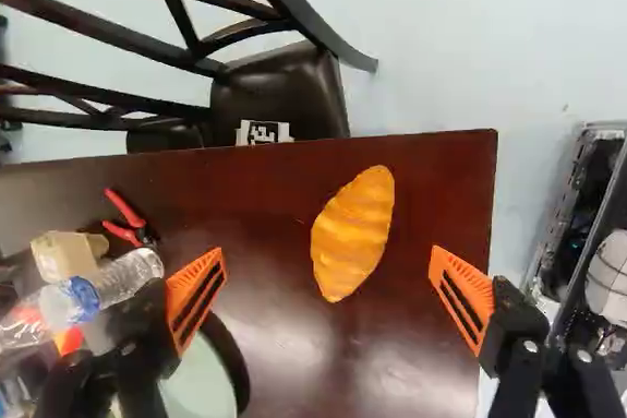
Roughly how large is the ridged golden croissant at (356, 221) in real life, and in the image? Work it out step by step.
Actual size ≈ 13.0 cm
Edge pixels: (321, 291), (384, 166)
Size in pixels = √((384 - 321)² + (291 - 166)²) = 140 px
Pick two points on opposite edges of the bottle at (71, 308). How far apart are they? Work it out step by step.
Actual size ≈ 5.7 cm
Edge pixels: (58, 281), (79, 323)
Size in pixels = √((79 - 58)² + (323 - 281)²) = 47 px
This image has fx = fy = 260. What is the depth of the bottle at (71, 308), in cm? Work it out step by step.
Depth = focal length · actual size / size in pixels = 260 · 5.7 / 47 = 31.5 cm
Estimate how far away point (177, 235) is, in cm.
37.1
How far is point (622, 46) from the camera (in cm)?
62.2
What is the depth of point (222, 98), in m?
0.668
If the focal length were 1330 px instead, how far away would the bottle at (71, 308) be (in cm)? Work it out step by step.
Depth = focal length · actual size / size in pixels = 1330 · 5.7 / 47 = 161.3 cm
